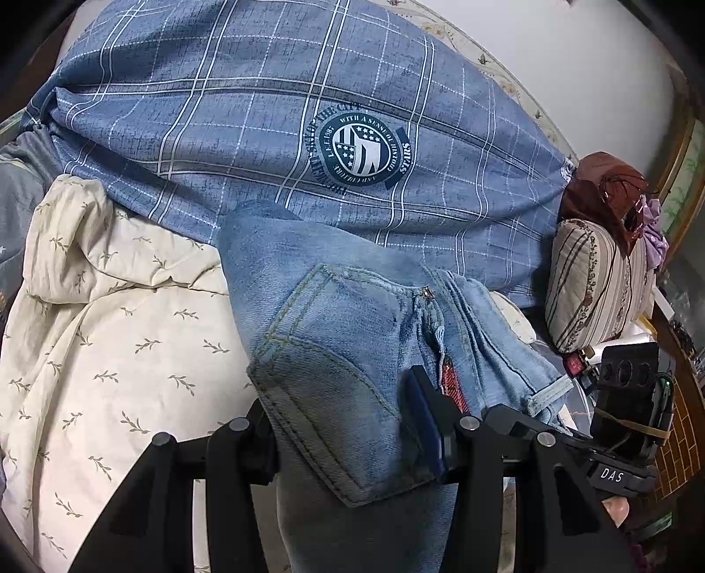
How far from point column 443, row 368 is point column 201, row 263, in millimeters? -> around 269 mm
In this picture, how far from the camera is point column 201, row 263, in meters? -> around 0.270 m
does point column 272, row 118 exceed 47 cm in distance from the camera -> no
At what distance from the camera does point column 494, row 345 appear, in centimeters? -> around 17.3 cm
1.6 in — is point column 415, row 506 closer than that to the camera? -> no
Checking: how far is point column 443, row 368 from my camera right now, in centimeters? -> around 13.3 cm
